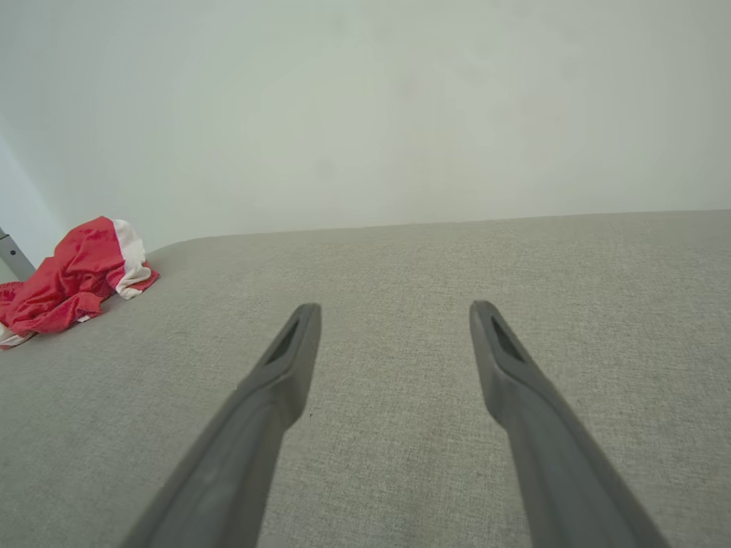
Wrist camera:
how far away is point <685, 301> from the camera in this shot Approximately 226 millimeters.
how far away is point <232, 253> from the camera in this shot Approximately 522 millimeters.
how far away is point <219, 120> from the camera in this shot Approximately 735 millimeters.
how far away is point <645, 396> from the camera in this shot Approximately 179 millimeters.
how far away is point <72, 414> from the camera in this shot Approximately 310 millimeters.
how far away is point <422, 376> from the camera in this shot Approximately 235 millimeters.
